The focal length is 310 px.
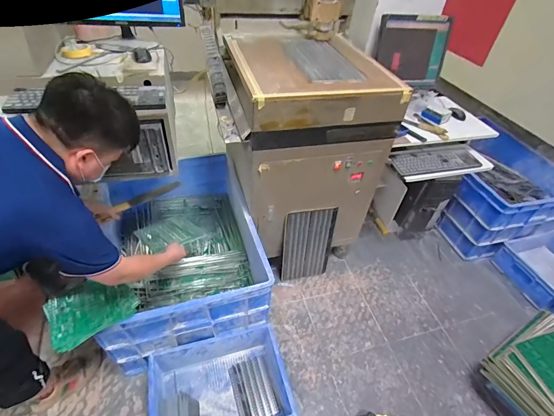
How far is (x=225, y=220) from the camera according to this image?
5.600ft

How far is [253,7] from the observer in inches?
54.85

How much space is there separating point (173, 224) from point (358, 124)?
0.871 metres

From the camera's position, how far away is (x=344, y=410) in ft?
4.150

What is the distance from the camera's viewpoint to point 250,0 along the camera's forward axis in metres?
1.380

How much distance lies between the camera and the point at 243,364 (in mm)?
1341

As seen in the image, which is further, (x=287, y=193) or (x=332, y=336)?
(x=332, y=336)

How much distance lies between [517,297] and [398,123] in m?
1.263

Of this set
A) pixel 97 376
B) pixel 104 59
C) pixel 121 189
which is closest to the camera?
pixel 104 59

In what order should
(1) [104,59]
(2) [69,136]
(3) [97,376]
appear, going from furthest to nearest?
1. (3) [97,376]
2. (1) [104,59]
3. (2) [69,136]

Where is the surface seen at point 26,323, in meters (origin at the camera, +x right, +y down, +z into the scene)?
(-1.274, 0.588, 1.583)

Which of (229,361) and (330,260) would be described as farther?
(330,260)

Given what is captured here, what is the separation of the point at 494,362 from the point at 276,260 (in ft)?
3.239

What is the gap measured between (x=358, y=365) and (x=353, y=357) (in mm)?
39

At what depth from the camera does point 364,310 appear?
1565 mm

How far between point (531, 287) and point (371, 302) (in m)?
0.886

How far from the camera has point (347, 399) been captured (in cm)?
128.9

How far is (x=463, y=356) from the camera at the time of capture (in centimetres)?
146.0

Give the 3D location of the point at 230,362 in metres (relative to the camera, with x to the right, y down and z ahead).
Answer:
(-0.200, 0.667, 1.351)

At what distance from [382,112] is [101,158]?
93.9 cm

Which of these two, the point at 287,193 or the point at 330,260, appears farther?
the point at 330,260

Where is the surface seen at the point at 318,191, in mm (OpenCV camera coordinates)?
(185, -71, 1393)

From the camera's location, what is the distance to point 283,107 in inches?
40.62
